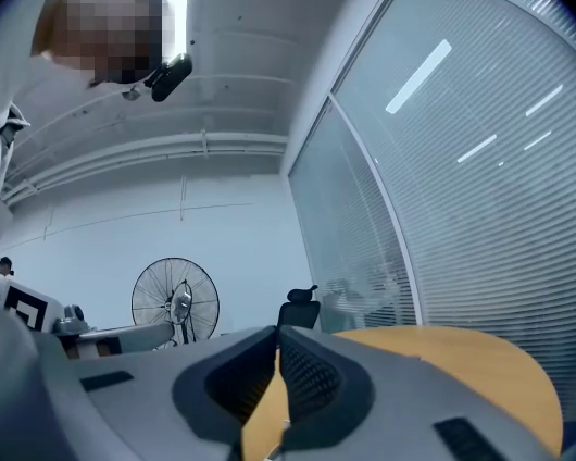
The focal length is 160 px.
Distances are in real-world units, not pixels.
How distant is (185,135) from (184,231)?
43.48 inches

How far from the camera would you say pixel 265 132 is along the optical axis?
7.807ft

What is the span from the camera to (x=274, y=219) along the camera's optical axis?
203.3cm

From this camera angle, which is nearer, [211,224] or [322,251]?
[322,251]

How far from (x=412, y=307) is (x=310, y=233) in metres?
1.143

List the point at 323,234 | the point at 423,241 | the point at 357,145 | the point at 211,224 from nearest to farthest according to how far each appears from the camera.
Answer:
1. the point at 423,241
2. the point at 357,145
3. the point at 323,234
4. the point at 211,224

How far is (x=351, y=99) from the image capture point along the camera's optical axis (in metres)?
0.945

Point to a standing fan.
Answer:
(176, 302)

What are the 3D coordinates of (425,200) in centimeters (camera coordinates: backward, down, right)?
(-62.7, -14.7, 62.9)

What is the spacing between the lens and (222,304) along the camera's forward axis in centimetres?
151.0

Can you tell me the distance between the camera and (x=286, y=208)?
209.7 centimetres

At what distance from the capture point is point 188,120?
2.052 m

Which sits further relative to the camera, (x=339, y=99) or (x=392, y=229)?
(x=339, y=99)

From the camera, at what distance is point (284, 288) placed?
5.627ft

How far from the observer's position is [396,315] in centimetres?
76.9

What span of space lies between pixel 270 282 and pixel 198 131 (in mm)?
2377

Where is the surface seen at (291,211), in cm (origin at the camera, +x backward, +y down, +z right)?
(-203.7, -23.8, 4.8)

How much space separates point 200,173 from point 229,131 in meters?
0.814
